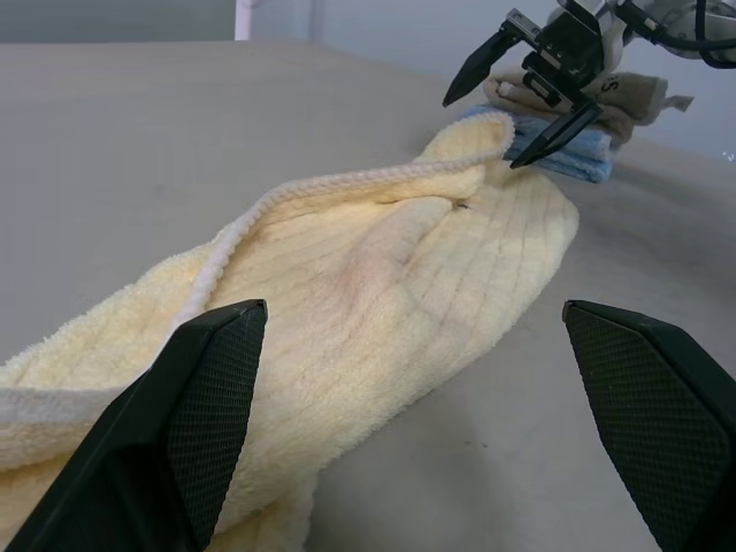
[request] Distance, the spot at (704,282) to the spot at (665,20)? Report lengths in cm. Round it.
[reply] Just about 18 centimeters.
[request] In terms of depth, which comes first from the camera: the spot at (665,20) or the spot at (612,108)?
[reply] The spot at (665,20), by the look of it.
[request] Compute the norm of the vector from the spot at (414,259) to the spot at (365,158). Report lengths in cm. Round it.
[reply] It comes to 18 centimeters.
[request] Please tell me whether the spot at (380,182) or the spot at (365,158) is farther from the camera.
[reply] The spot at (365,158), by depth.
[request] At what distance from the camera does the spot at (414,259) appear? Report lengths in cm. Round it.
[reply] I'd say 23 centimeters.
